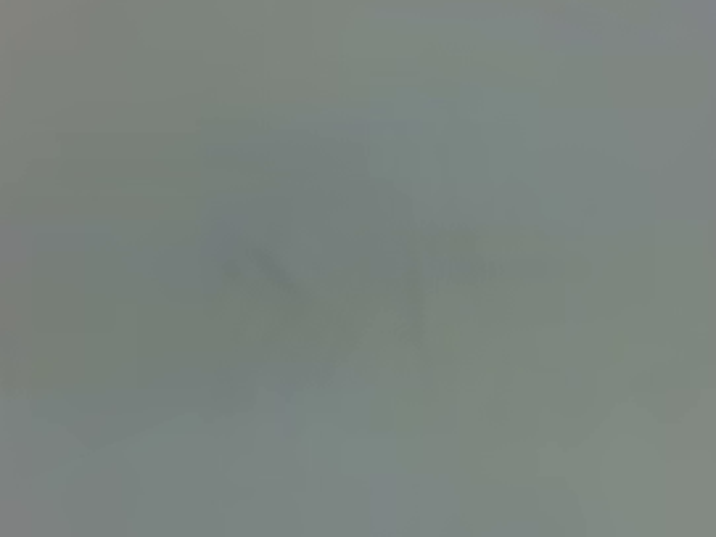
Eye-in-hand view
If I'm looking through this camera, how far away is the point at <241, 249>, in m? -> About 0.431 metres.
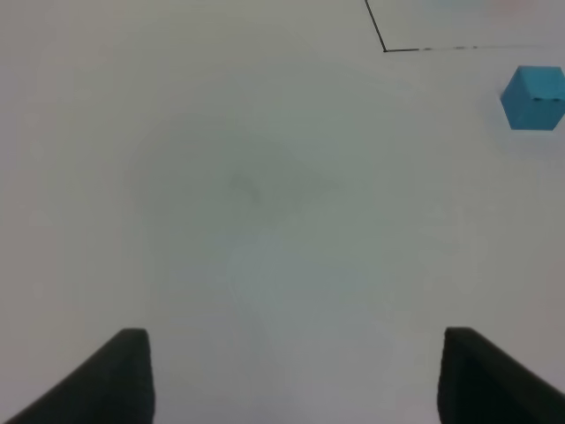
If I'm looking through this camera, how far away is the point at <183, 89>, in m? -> About 0.482 metres.
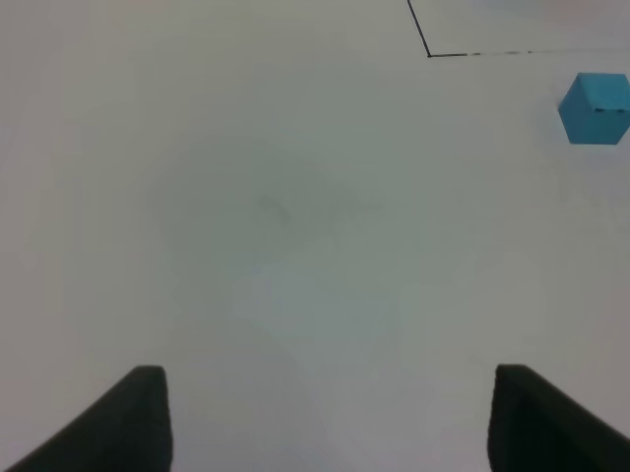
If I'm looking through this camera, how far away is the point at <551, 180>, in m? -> About 0.454 metres.
